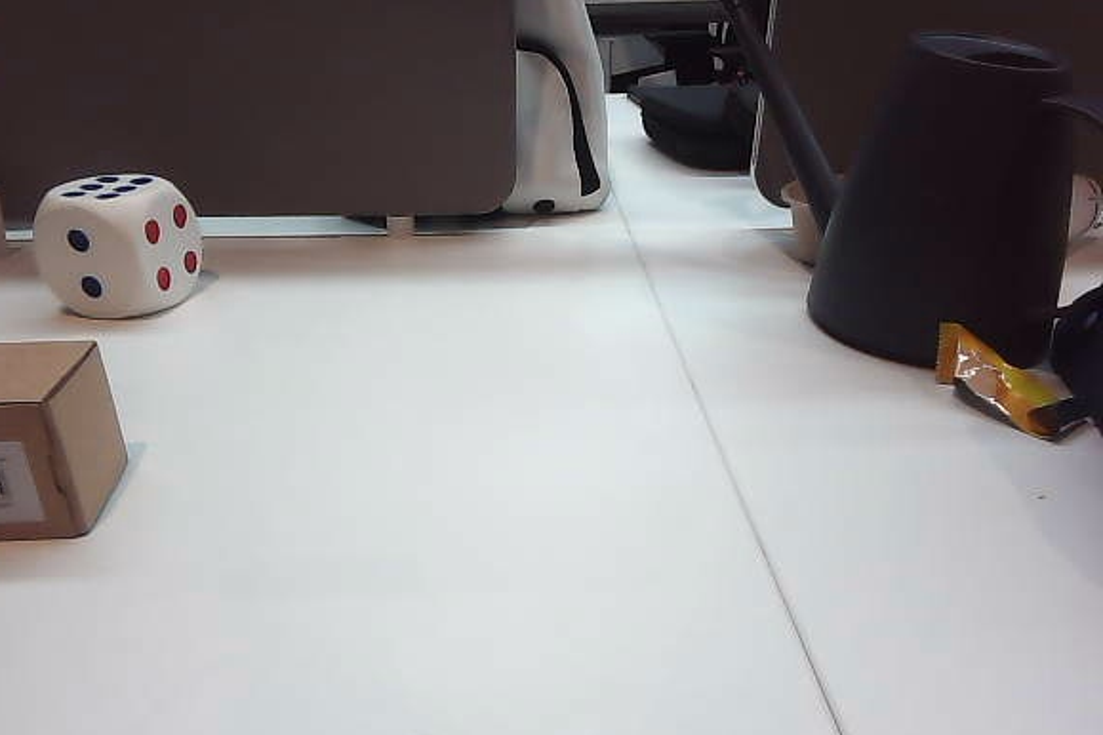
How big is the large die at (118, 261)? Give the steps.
Physical size ≈ 10.5 cm
Edges: (118, 174), (118, 317)
Size in the image = 317 - 174 = 143 px
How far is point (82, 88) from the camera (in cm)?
68.8
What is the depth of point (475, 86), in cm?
69.1
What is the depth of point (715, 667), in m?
0.31
